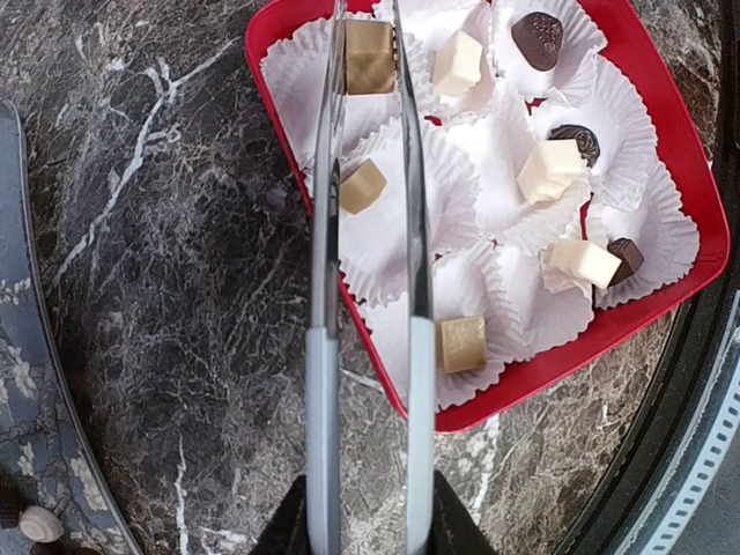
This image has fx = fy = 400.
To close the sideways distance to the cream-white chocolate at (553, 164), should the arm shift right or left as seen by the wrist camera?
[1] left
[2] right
[2] right
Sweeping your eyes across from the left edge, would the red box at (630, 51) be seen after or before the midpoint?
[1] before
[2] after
[2] after
